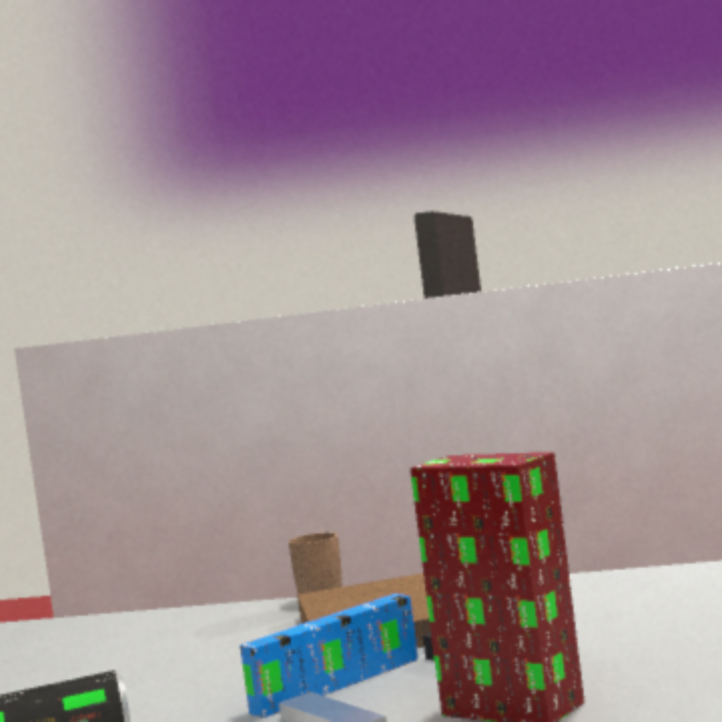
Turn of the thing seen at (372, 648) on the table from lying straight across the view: 38 degrees
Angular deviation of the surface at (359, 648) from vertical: 0 degrees
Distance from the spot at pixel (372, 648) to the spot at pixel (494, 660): 8.2 inches
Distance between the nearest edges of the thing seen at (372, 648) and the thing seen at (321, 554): 9.9 inches
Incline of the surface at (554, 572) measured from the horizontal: 90 degrees
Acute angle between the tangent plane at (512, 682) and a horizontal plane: 90 degrees
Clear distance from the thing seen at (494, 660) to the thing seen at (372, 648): 5.2 inches
